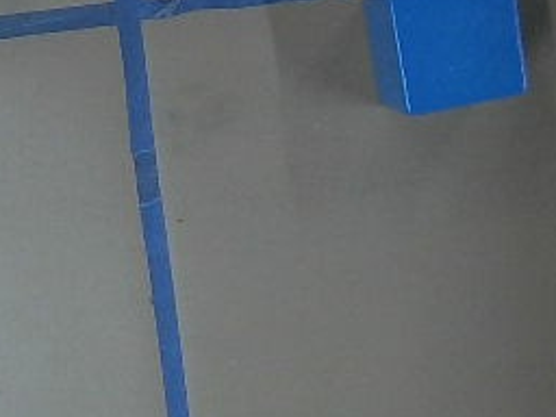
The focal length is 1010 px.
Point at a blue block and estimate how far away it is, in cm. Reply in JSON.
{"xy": [446, 38], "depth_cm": 39.1}
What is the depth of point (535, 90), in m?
0.45
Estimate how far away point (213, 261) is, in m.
0.46
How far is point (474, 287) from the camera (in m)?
0.46
